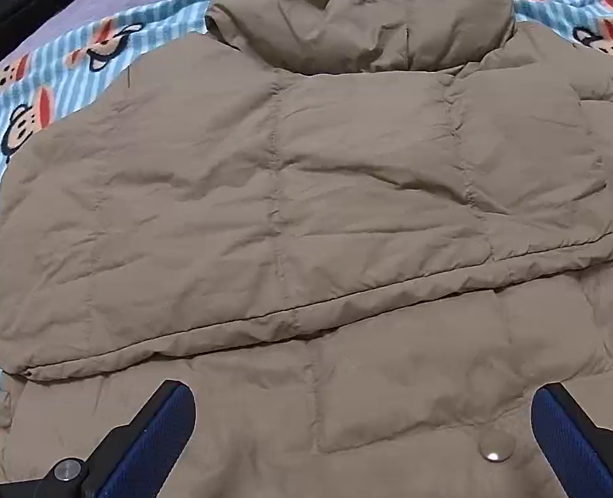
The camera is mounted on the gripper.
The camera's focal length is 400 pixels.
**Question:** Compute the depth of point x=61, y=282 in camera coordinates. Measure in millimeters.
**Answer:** 185 millimeters or so.

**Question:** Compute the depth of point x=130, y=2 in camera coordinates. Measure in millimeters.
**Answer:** 392 millimeters or so.

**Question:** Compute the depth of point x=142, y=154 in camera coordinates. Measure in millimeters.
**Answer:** 210 millimeters or so.

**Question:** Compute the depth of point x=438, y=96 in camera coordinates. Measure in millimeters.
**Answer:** 224 millimeters or so.

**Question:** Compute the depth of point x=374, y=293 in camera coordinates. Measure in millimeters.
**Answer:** 173 millimeters or so.

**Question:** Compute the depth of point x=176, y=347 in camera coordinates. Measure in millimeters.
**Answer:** 171 millimeters or so.

